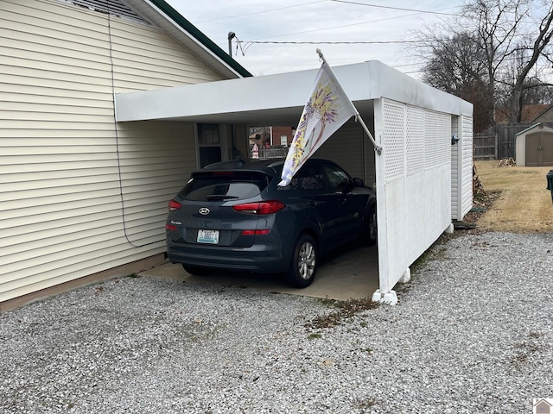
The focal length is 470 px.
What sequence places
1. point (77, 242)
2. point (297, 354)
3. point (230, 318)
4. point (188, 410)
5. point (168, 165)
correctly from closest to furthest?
point (188, 410), point (297, 354), point (230, 318), point (77, 242), point (168, 165)

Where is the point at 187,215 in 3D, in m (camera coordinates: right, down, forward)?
(-1.09, 0.10, 5.65)

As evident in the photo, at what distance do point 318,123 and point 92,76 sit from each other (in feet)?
11.9

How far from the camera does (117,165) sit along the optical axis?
676 centimetres

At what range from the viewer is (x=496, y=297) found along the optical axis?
206 inches

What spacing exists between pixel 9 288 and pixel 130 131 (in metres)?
2.75

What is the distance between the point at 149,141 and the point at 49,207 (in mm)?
2006

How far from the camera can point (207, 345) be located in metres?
4.29

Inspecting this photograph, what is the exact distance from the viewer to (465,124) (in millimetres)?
9969

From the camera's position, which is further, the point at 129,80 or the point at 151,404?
the point at 129,80

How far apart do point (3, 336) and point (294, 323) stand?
291cm

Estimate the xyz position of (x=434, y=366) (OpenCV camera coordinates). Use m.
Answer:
(1.25, 1.27, 3.68)

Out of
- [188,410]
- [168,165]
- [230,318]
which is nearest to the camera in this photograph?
[188,410]

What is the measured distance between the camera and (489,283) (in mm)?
5750

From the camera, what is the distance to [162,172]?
24.9ft

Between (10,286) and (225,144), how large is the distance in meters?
4.95

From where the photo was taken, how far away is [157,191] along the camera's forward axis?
752cm

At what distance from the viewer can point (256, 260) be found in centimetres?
527

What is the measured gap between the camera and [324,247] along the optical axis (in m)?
6.24

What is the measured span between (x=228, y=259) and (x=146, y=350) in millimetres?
1493

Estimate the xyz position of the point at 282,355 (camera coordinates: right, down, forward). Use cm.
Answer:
(6, 128, 399)

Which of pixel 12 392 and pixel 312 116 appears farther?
pixel 312 116

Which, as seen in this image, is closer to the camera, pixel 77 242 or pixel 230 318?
pixel 230 318
